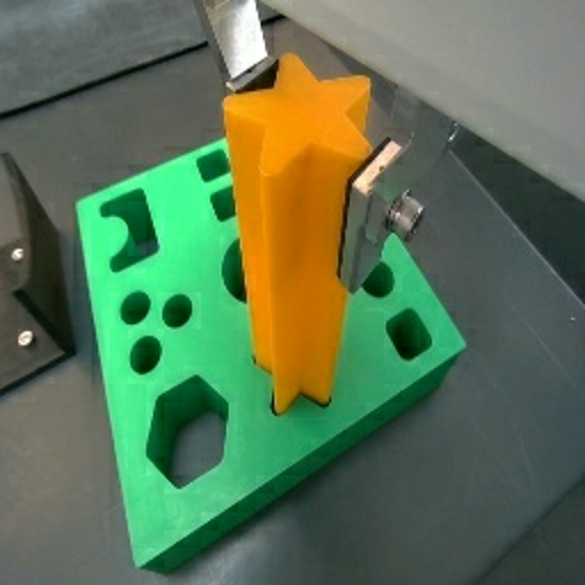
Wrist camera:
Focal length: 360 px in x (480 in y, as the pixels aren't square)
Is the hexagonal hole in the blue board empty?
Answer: Yes, it's empty, but the board is green, not blue.
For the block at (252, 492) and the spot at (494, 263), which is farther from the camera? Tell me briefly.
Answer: The spot at (494, 263).
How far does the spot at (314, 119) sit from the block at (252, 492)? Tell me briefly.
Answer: Roughly 15.8 cm.
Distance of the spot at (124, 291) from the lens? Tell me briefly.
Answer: Roughly 26.4 cm from the viewpoint.
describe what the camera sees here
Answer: A gripper holds a tall orange star-shaped piece in a matching hole of a green board with various cutouts, on a dark grey surface.
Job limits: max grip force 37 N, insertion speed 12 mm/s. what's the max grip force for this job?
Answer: 37 N
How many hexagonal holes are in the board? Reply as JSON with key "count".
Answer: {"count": 1}
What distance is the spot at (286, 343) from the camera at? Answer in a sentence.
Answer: It's 17.7 cm away.
